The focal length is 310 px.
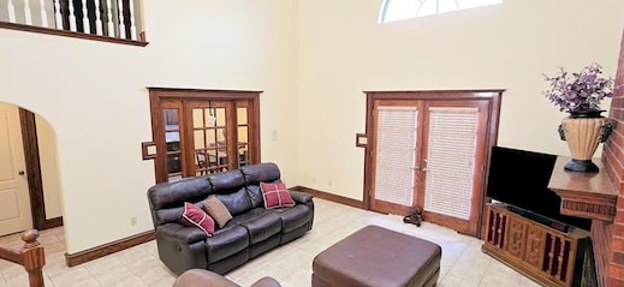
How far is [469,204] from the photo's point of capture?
4418 mm

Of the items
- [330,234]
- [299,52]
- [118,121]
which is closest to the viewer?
[118,121]

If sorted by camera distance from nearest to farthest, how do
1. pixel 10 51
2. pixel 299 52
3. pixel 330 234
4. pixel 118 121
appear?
pixel 10 51, pixel 118 121, pixel 330 234, pixel 299 52

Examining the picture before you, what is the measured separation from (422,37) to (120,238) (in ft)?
15.8

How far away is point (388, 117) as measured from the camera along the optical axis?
502 centimetres

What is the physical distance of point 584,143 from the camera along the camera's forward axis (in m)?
2.09

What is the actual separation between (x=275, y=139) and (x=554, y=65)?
4082mm

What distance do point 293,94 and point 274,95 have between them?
1.60 feet

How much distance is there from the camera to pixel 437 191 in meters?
4.68

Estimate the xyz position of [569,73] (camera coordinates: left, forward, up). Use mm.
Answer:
(-2837, 3596, 770)

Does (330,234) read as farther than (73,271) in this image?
Yes

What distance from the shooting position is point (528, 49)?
3.80 m

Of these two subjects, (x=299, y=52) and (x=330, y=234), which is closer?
(x=330, y=234)

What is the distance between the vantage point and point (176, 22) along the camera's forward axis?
4101mm

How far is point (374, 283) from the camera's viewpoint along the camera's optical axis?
246cm

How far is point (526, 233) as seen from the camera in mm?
3415

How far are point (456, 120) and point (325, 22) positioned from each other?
9.10 ft

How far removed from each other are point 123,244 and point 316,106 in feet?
12.2

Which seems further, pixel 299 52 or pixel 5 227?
pixel 299 52

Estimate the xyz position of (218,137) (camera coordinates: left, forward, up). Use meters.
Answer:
(1.49, 4.94, 0.09)

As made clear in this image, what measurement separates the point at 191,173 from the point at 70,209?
4.94 ft

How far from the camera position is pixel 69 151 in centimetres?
330

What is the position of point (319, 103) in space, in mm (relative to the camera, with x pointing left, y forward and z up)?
(-122, 5797, 728)
